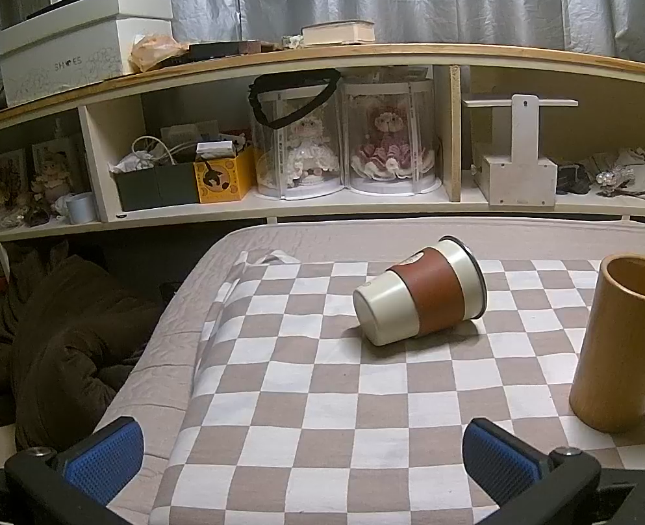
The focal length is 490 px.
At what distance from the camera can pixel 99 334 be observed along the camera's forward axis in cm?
61.1

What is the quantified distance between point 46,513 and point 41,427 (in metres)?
0.631

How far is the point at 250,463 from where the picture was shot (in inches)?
12.80

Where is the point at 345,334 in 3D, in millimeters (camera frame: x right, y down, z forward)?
(22, 68, 460)

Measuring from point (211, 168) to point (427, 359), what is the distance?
26.67 inches

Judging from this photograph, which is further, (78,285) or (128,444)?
(78,285)

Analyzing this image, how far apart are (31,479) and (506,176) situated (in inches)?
33.96

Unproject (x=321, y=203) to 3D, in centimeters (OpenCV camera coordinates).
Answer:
(-0.1, -11.0, 90.5)

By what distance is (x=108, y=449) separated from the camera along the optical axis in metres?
0.110

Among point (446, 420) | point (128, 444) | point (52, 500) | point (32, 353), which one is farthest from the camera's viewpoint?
point (32, 353)

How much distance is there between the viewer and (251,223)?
94.9 centimetres

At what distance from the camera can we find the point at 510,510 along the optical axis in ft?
0.233

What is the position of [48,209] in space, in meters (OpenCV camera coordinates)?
(-0.660, -0.141, 1.043)

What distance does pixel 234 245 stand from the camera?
832mm

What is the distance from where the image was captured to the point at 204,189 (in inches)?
38.03

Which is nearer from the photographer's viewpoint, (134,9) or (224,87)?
(134,9)

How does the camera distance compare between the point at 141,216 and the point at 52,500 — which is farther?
the point at 141,216

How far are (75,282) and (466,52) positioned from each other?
0.812 meters

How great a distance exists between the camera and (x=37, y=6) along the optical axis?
1032 millimetres

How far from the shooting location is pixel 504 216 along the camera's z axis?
860mm

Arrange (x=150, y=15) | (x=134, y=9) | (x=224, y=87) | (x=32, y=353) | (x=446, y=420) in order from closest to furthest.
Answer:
(x=446, y=420) < (x=32, y=353) < (x=134, y=9) < (x=150, y=15) < (x=224, y=87)

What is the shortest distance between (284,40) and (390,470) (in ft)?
2.403

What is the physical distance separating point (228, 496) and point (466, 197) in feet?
2.367
